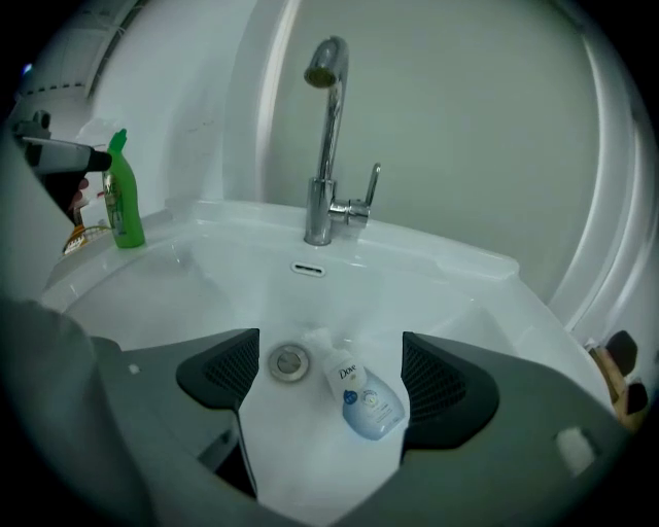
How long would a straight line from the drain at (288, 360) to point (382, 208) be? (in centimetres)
I get 41.0 cm.
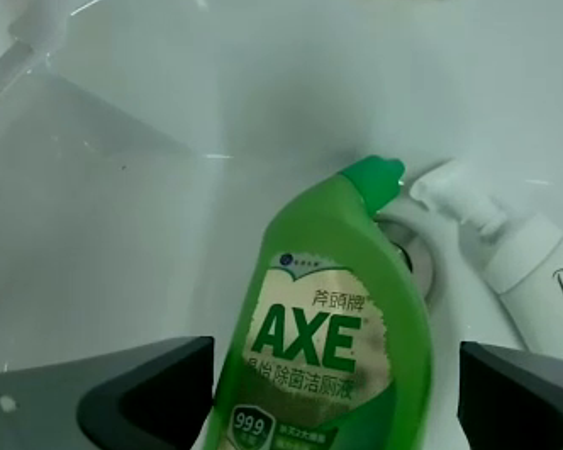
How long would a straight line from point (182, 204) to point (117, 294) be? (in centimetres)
I get 8.3 cm.
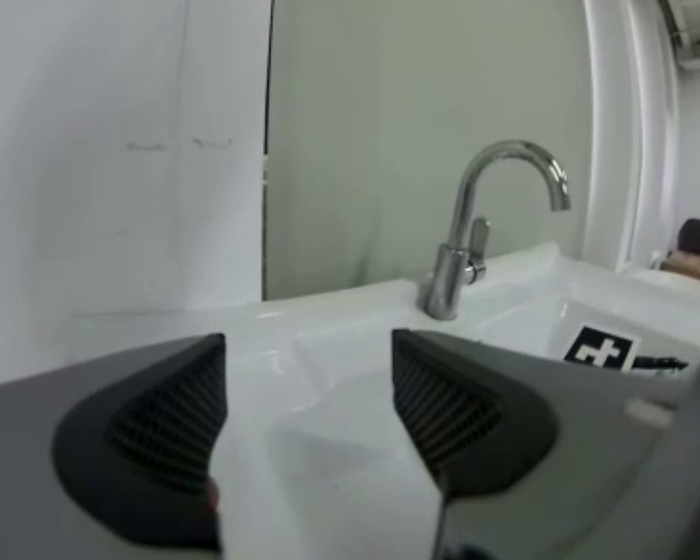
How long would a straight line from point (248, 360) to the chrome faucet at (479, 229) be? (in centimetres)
I get 38.4 cm.
